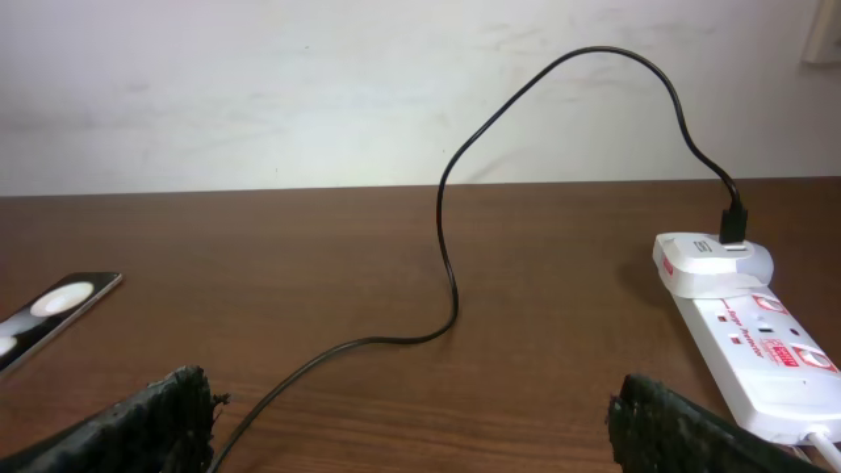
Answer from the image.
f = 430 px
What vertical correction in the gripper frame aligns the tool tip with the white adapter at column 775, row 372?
down 11.3 cm
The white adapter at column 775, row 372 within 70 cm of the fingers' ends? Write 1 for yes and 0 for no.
1
